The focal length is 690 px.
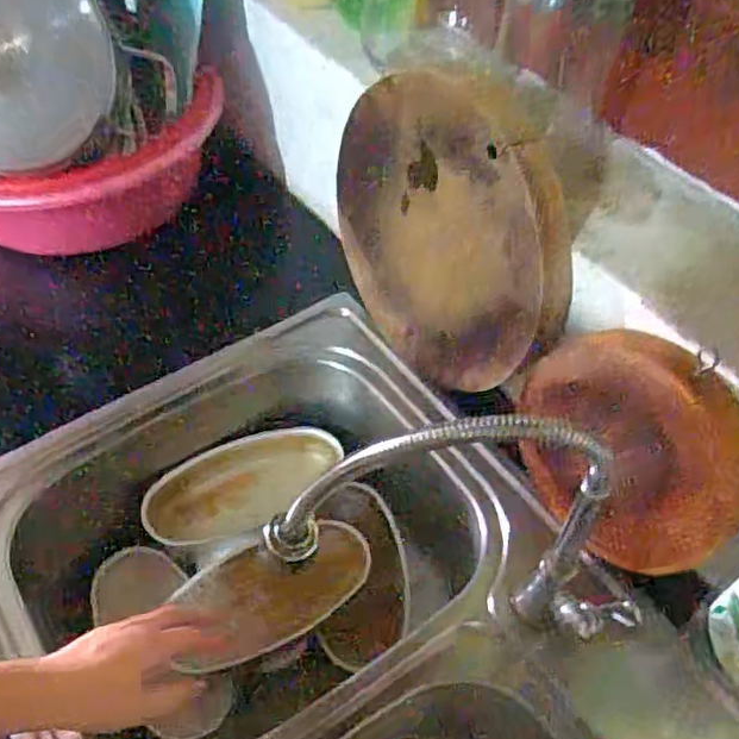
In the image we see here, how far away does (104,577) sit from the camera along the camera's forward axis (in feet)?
2.335

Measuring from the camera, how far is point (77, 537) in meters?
0.701

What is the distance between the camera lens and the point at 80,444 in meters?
0.689

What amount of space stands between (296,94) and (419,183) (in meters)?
0.288

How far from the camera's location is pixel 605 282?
0.530 meters

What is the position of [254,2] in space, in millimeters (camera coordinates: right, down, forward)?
(-125, -387, 809)

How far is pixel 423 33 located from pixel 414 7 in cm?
2.5

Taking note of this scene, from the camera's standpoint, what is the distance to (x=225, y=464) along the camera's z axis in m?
0.786

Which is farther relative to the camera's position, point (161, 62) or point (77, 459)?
point (161, 62)

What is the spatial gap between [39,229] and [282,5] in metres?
0.351

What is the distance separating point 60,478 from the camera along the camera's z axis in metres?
0.687

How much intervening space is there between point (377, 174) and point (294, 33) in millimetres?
219

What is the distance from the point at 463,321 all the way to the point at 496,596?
0.829 feet

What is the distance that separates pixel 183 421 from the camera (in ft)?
2.391

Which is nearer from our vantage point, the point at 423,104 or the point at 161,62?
the point at 423,104

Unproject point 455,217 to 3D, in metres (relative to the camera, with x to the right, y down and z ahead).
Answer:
(0.071, -0.123, 0.603)

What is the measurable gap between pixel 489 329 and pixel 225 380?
0.277 m

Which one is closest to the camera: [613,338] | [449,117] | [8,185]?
[613,338]

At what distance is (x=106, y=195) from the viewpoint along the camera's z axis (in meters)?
0.734

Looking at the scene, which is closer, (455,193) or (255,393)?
(455,193)

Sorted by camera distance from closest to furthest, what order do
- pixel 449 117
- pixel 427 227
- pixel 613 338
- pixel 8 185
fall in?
pixel 613 338, pixel 449 117, pixel 427 227, pixel 8 185

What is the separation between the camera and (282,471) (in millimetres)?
791

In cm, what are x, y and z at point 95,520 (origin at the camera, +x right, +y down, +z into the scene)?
(-28.7, 16.0, 70.9)
